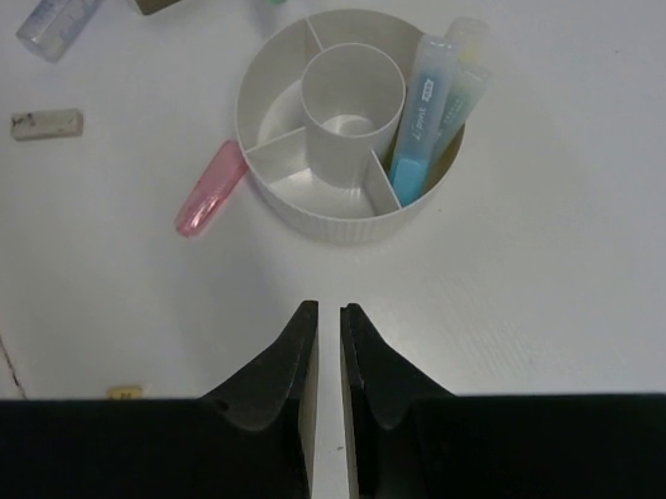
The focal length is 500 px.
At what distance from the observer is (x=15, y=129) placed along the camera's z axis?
0.404m

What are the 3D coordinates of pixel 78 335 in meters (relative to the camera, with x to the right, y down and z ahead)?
(-0.193, 0.065, 0.378)

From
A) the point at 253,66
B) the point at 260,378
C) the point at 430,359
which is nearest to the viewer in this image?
the point at 260,378

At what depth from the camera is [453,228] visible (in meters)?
0.393

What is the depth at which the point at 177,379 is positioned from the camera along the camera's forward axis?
371 mm

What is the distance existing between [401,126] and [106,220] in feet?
0.807

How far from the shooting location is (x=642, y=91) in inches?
16.39

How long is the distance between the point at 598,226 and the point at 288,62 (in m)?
0.272

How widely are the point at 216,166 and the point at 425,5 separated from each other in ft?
0.762

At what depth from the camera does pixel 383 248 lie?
0.390 metres

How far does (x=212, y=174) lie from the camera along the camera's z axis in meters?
0.394

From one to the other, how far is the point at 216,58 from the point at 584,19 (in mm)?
325

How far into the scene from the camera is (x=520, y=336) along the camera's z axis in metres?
0.375

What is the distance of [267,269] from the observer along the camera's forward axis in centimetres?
38.7

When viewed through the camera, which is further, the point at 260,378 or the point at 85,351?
the point at 85,351

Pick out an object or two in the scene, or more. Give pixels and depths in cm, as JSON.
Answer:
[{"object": "blue marker", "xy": [417, 123], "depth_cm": 29.7}, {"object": "bowl", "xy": [341, 228], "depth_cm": 31.5}]

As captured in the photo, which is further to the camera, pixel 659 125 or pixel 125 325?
pixel 659 125

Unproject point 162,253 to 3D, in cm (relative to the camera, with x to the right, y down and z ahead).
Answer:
(-13.4, 0.3, 39.0)
